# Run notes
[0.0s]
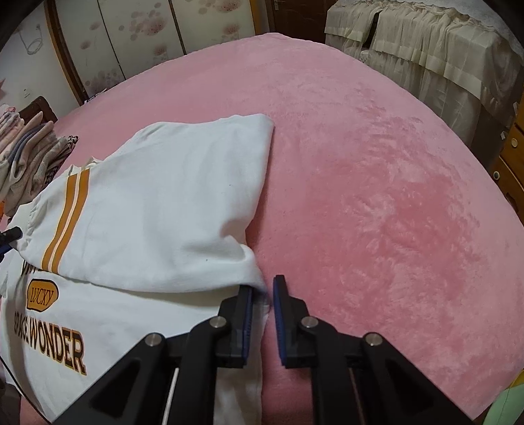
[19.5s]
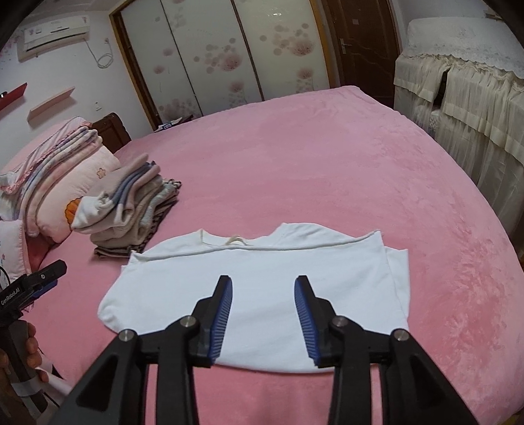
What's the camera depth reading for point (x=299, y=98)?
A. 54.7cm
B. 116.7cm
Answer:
B. 116.7cm
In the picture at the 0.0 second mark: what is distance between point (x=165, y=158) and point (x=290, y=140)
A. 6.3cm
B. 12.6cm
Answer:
B. 12.6cm
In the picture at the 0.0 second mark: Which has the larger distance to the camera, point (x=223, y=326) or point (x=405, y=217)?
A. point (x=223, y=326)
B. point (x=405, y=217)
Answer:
B. point (x=405, y=217)
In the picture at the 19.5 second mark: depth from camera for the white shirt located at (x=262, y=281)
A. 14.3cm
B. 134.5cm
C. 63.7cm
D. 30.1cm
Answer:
D. 30.1cm
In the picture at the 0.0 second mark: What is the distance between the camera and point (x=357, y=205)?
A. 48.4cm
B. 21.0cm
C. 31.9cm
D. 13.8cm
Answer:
D. 13.8cm
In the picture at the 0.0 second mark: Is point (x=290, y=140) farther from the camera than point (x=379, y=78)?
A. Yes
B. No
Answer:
B. No
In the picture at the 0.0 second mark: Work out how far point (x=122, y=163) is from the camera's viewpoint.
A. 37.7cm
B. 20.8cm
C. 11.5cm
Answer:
B. 20.8cm
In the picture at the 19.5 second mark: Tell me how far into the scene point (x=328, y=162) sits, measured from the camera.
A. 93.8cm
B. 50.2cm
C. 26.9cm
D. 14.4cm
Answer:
B. 50.2cm
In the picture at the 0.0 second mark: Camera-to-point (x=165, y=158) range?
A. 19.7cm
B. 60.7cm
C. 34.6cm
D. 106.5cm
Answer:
A. 19.7cm
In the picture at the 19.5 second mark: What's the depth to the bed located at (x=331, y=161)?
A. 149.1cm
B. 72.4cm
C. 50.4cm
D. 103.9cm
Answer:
C. 50.4cm
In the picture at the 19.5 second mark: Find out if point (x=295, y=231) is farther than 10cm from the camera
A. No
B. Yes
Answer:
B. Yes
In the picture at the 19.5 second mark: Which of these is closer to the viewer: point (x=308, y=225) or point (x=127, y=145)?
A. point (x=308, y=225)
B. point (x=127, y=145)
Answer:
A. point (x=308, y=225)
